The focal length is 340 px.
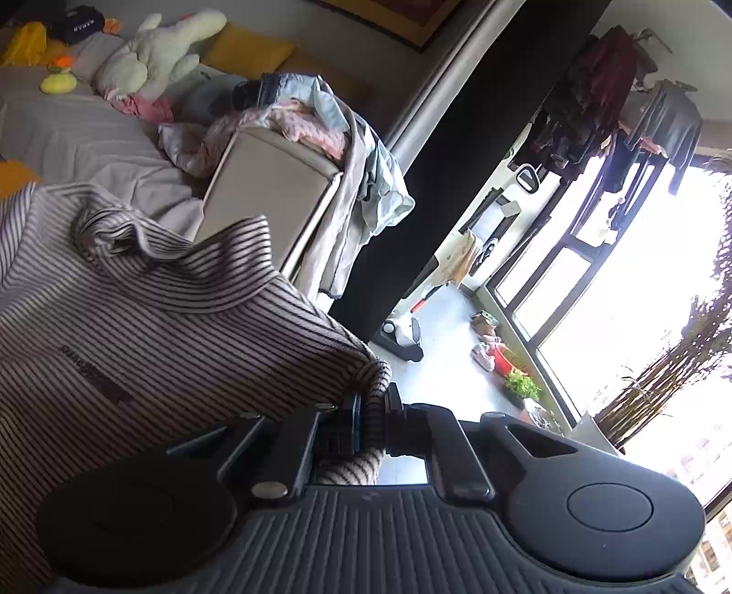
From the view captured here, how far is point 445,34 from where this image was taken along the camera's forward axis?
1083 millimetres

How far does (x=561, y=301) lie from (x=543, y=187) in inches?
62.02

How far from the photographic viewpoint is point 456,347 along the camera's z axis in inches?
86.90

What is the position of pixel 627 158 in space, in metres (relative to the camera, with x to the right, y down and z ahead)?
(1.832, -1.078, 1.732)

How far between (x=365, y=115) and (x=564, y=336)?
213.2cm

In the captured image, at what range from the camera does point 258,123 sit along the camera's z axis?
0.61 metres

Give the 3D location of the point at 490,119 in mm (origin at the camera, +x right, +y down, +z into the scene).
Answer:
(407, -642, 971)

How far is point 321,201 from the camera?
638 mm

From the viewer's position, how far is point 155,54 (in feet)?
2.79

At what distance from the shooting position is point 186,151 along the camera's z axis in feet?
2.33

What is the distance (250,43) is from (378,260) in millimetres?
1106

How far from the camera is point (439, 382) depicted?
167.0 cm

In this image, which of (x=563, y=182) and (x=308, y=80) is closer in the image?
(x=308, y=80)

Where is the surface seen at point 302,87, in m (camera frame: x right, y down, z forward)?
(-0.137, -0.456, 0.586)

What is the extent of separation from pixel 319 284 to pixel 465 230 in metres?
0.85

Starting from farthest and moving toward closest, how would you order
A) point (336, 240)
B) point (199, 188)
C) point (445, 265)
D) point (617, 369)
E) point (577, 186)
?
point (577, 186) → point (617, 369) → point (445, 265) → point (336, 240) → point (199, 188)

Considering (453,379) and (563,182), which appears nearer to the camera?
(453,379)

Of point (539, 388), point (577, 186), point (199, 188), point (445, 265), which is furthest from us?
point (577, 186)

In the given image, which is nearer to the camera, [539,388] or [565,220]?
[539,388]

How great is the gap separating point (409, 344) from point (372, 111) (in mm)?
1076

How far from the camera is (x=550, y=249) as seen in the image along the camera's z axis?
9.970 ft

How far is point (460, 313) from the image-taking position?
2923 mm

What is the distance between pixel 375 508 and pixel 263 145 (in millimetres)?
684
